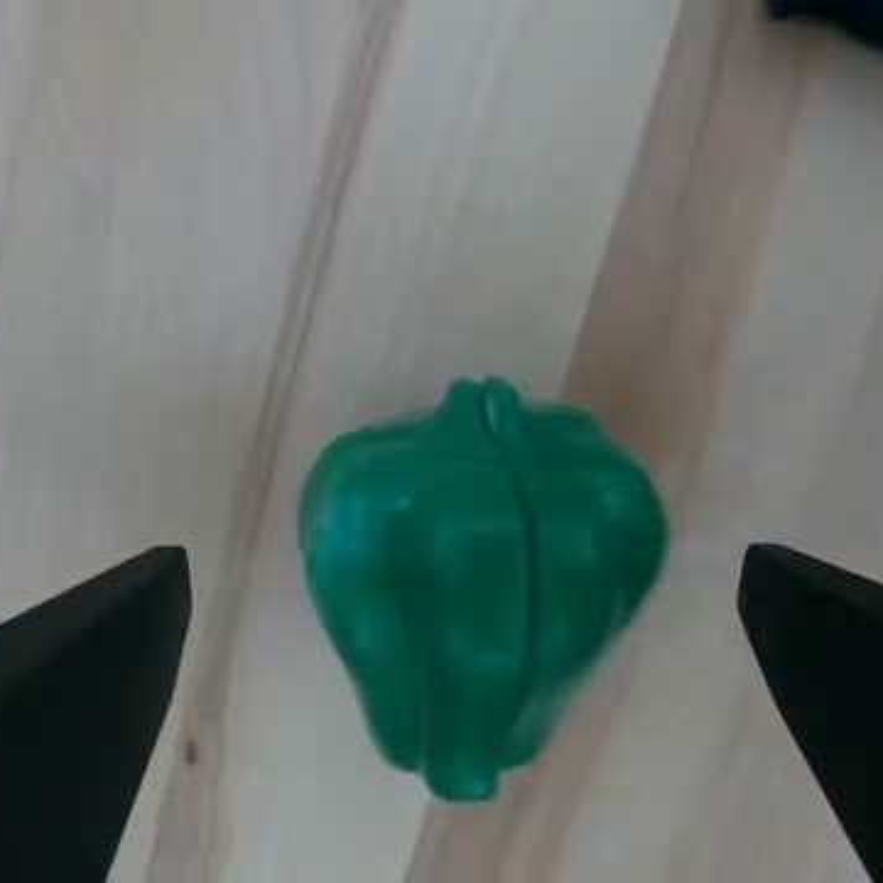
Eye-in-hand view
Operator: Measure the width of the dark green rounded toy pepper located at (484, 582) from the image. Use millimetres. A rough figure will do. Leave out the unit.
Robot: 52
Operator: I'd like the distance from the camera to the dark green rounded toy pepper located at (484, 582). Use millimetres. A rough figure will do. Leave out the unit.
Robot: 111
